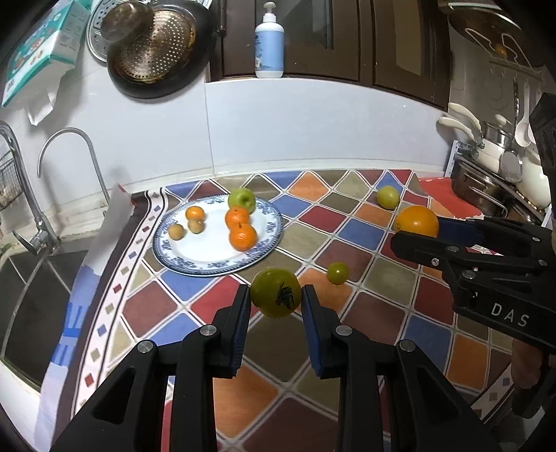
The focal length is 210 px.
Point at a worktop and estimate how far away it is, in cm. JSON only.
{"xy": [348, 250], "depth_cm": 31.1}
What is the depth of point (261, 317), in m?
0.225
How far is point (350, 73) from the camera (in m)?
0.399
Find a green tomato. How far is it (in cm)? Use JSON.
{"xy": [276, 291], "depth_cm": 10.5}
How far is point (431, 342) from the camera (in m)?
0.178
